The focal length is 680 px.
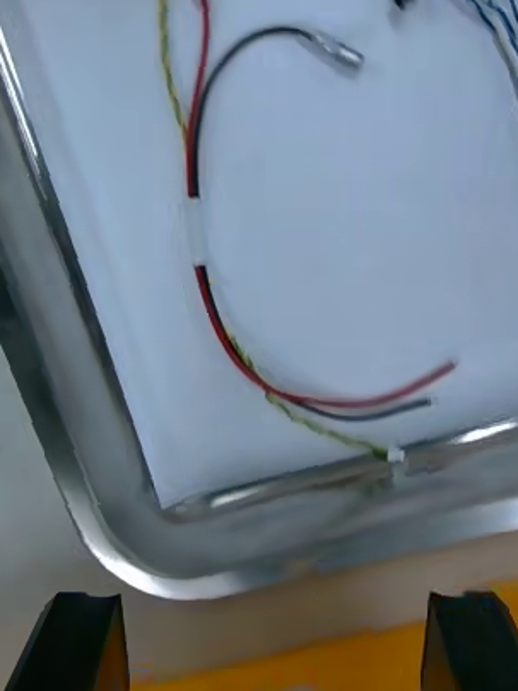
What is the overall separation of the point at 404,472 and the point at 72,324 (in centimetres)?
12.7

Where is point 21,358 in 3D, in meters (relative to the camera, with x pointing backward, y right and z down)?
(-0.218, -0.076, 0.004)

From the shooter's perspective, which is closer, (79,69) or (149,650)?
(79,69)

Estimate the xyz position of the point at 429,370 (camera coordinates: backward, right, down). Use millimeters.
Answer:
(-237, 60, 8)

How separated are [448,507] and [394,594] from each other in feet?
0.200

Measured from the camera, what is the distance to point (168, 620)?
282 millimetres

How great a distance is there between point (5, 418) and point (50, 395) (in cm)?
5.1

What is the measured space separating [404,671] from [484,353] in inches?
4.56

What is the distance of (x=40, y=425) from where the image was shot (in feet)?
0.737

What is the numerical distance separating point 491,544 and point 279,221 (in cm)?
14.5

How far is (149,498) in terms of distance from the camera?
0.255 metres

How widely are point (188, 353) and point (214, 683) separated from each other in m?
0.135

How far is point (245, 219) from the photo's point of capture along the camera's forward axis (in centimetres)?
22.7

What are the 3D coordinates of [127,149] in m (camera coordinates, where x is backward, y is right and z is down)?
(-0.223, -0.044, -0.066)

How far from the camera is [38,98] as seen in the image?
221 mm

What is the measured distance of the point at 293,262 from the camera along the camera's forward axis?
22.9 cm

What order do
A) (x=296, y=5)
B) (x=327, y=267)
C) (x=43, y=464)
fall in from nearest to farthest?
1. (x=296, y=5)
2. (x=327, y=267)
3. (x=43, y=464)

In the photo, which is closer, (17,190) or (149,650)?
(17,190)

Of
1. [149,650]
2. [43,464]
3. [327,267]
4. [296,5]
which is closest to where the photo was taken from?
[296,5]

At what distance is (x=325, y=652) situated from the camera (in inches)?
10.69

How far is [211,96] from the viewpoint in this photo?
215 millimetres

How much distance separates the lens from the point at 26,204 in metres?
0.220

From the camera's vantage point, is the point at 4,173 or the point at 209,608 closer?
the point at 4,173
